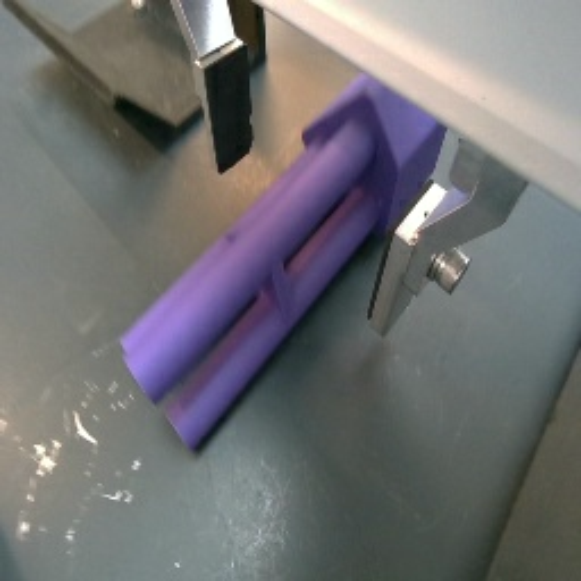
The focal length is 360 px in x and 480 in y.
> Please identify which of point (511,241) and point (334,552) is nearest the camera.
Point (334,552).
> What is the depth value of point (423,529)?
12.1 centimetres.
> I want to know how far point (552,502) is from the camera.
11.0 centimetres.
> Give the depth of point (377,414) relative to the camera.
13.8 centimetres.
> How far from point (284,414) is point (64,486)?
8.5 centimetres.
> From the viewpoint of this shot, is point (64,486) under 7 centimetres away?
Nope.
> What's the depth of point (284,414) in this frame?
13.9 centimetres.
